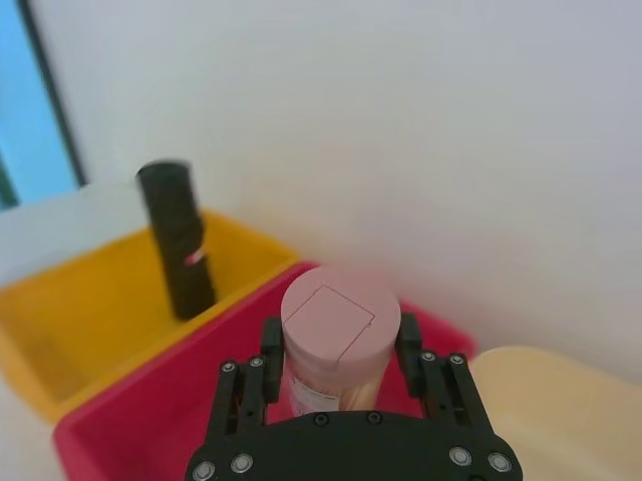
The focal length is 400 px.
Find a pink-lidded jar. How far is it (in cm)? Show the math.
Position in the image: (339, 316)
Edges: (285, 342), (395, 337)
Size in pixels = √((395 - 285)² + (342 - 337)²) = 110 px
True size ≈ 4.3 cm
Distance = focal length · true size / size in pixels = 400 · 4.3 / 110 = 15.6 cm
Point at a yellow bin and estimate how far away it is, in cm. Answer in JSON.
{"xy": [81, 323], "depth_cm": 41.5}
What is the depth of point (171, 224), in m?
0.351
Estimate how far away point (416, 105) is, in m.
0.329
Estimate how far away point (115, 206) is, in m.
0.647
